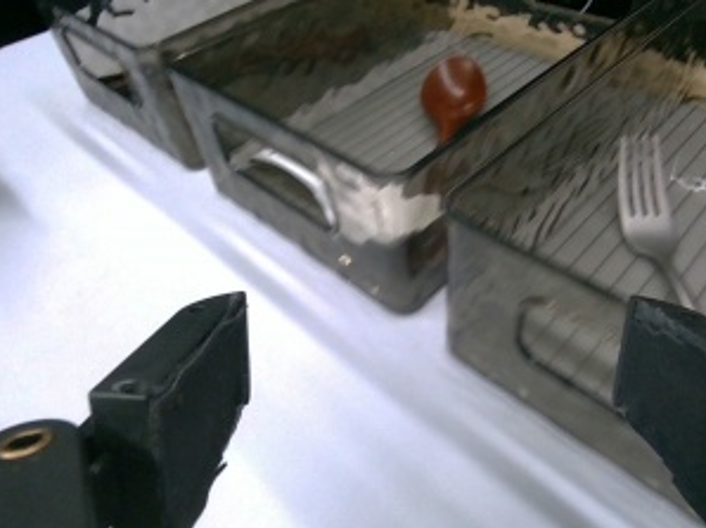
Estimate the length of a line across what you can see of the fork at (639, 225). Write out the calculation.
Actual span ≈ 2.6 cm
Edges: (621, 230), (672, 219)
Apparent span = √((672 − 621)² + (230 − 219)²) = 52 px
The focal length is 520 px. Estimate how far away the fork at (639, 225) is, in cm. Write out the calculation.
Depth = focal length × actual span ÷ apparent span = 520 × 2.6 ÷ 52 = 26.0 cm
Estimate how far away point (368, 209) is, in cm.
18.9
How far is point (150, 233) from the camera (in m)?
0.28
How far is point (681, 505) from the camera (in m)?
0.16
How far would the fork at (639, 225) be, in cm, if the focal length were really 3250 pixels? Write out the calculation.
Depth = focal length × actual span ÷ apparent span = 3250 × 2.6 ÷ 52 = 162.5 cm
